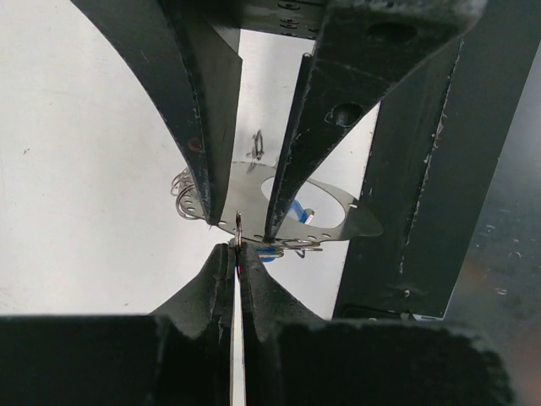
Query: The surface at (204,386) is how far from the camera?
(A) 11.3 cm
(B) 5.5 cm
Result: B
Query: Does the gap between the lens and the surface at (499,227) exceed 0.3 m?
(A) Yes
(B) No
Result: A
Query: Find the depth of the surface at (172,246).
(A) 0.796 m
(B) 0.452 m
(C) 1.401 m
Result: B
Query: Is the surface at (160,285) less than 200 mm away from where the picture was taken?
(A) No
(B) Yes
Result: A
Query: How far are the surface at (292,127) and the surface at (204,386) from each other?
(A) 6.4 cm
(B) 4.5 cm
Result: A
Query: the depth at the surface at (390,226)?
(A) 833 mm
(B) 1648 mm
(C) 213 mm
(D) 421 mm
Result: D
